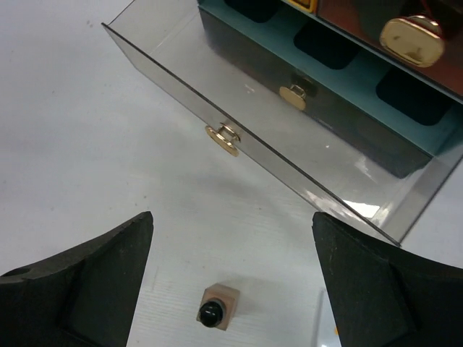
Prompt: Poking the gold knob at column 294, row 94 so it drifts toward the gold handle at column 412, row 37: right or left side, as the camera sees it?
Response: Left

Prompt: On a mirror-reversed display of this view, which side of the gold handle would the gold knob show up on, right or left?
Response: Right

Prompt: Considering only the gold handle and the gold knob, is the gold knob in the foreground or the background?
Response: The background

